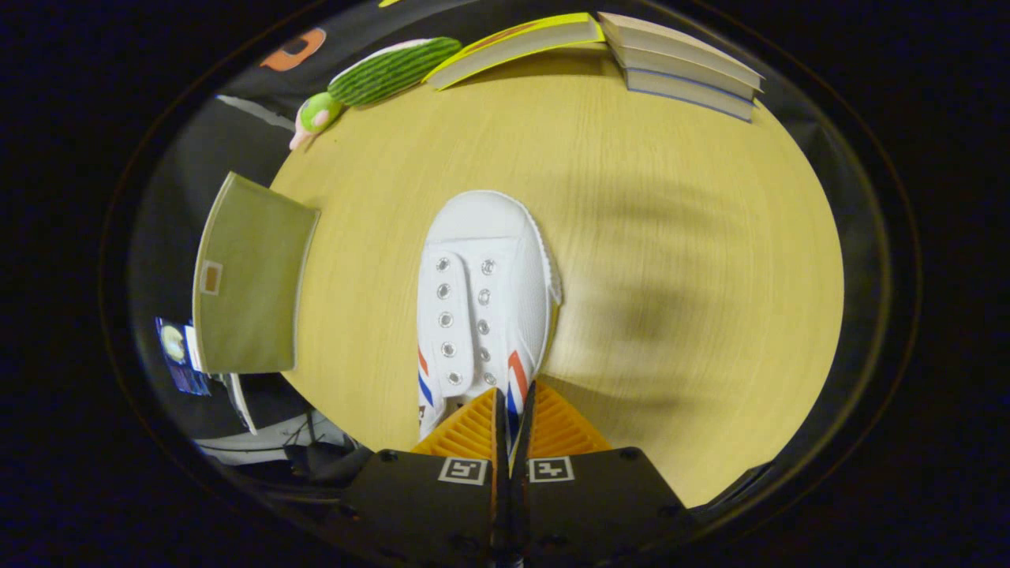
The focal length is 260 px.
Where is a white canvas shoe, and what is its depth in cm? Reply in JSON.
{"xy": [489, 282], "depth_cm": 14.7}
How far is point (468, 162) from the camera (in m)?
0.227
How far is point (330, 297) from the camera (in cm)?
24.2
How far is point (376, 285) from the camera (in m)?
0.225
